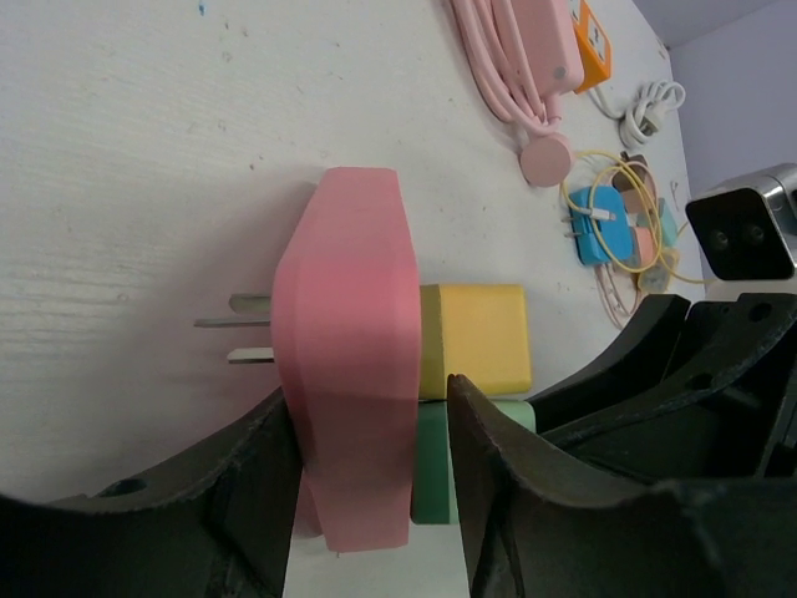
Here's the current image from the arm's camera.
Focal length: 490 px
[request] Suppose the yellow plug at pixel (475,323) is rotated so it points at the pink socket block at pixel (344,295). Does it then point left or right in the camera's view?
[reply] left
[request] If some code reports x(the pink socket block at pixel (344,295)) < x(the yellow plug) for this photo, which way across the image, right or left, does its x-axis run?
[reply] right
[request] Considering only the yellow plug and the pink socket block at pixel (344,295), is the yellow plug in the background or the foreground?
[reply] the background
